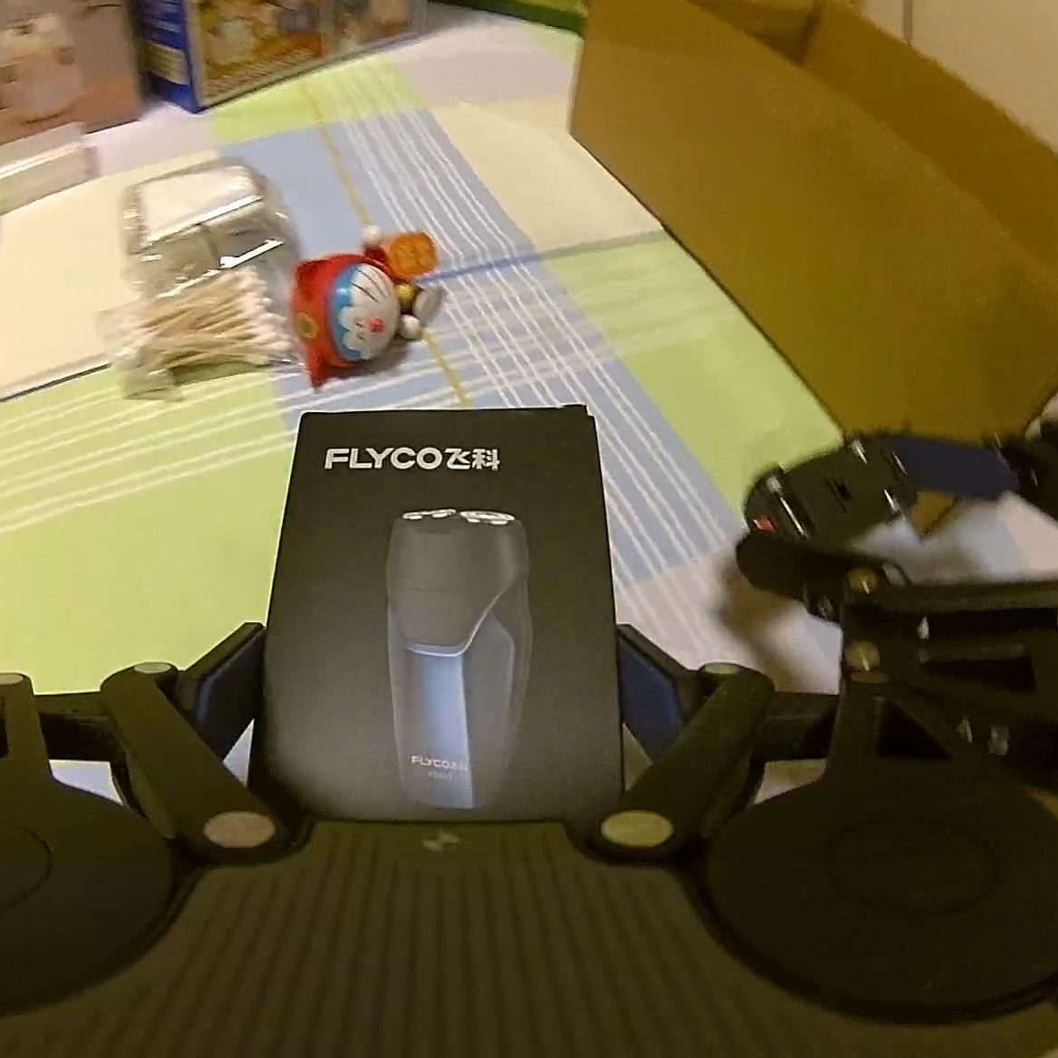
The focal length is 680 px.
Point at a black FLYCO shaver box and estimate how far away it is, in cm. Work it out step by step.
Pixel: (439, 631)
Edges: (267, 622), (613, 615)
Size in pixels = √((613 - 267)² + (622 - 615)²) = 346 px
Physical size ≈ 6.8 cm
Depth = focal length × physical size / size in pixels = 680 × 6.8 / 346 = 13.4 cm
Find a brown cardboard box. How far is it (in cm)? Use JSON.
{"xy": [945, 282], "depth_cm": 19.0}
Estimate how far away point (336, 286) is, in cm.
24.5
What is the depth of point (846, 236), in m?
0.229
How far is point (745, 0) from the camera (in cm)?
33.8
